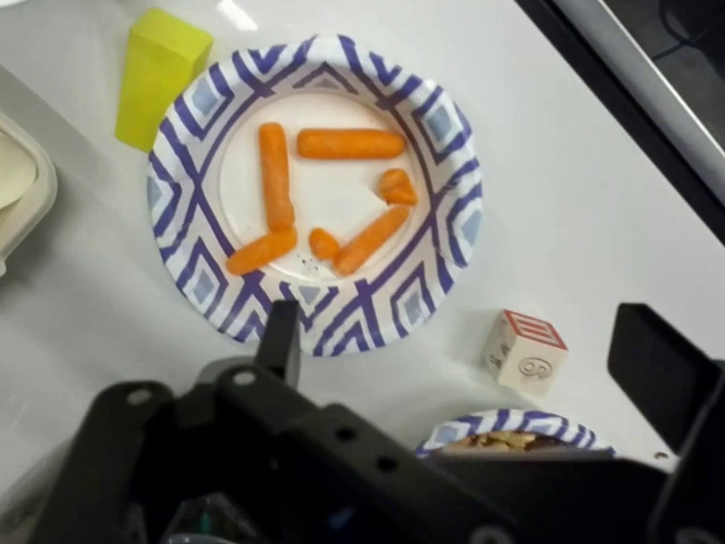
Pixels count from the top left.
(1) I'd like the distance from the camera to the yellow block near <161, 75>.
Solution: 25.9 centimeters.
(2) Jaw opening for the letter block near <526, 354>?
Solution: 3.9 centimeters.
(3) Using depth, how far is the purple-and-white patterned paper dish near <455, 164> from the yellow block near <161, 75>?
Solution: 13.6 centimeters.
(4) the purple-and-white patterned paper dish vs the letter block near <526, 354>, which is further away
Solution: The letter block.
